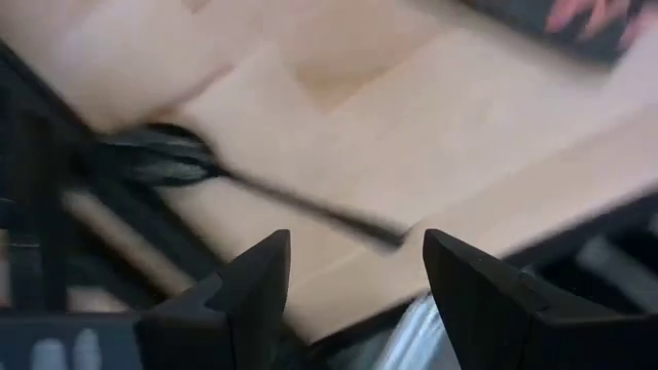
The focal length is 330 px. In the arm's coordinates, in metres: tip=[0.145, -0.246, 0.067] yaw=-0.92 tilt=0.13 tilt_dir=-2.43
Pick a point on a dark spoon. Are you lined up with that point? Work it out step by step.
Dark spoon: pixel (162, 155)
Going straight down, the gripper lands at: (349, 156)
Error right in the image ≈ -0.096 m
Error up in the image ≈ 0.006 m
Image right, in the arm's axes = (cos(yaw), sin(yaw)) = (cos(-0.92), sin(-0.92)) = (0.606, -0.796)
Image up, in the arm's axes = (-sin(yaw), cos(yaw)) = (0.796, 0.606)
Move = error right * image right + error up * image up = -0.096 * (0.606, -0.796) + 0.006 * (0.796, 0.606) = (-0.053, 0.080) m
Goal = tip + move = (0.145, -0.246) + (-0.053, 0.080) = (0.092, -0.166) m
Distance to move = sqrt((-0.053)^2 + 0.080^2) = 0.096 m
Lined up (within 0.02 m)? 0.096 >= 0.02, so no
